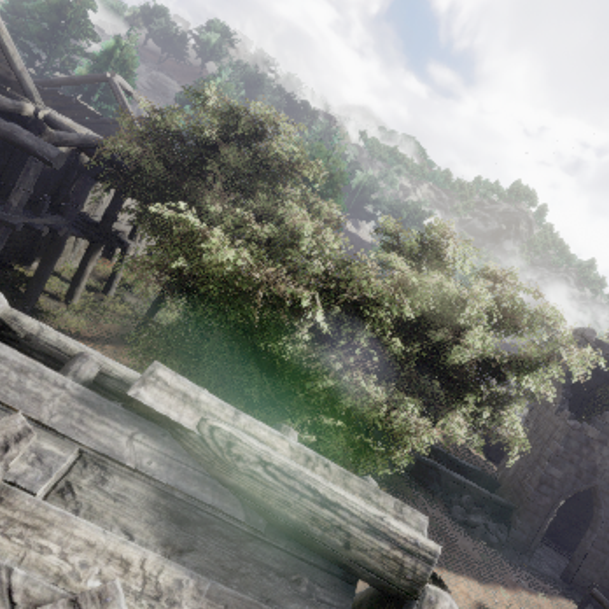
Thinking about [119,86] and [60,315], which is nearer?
[60,315]

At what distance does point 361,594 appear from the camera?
4996 mm

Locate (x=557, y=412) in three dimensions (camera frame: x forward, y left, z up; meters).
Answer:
(22.53, -11.01, -4.70)

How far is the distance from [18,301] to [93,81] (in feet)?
50.1

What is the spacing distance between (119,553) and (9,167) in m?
19.9

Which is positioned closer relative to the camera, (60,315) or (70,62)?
(60,315)

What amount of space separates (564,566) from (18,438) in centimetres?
2551

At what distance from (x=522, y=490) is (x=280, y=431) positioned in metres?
20.9

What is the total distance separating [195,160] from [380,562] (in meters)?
17.7

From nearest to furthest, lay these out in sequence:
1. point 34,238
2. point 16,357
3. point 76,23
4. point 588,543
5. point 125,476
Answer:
point 125,476
point 16,357
point 588,543
point 34,238
point 76,23

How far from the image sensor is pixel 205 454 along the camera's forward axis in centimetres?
397

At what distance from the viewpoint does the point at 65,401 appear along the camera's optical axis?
395cm

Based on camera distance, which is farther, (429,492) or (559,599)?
(429,492)

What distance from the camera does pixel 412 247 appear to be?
46.1 ft

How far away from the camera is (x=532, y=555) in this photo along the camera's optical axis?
823 inches

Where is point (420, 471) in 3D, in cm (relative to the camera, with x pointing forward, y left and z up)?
(2260, -499, -702)

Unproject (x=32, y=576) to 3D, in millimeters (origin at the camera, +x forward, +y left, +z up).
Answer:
(3054, 1322, -1379)

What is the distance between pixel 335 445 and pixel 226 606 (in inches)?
268

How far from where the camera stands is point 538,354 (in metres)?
13.3

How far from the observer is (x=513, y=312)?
608 inches

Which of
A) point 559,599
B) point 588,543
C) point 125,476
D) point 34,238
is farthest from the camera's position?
point 34,238

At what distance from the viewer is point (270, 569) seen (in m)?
3.61

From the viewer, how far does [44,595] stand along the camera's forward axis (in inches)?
119
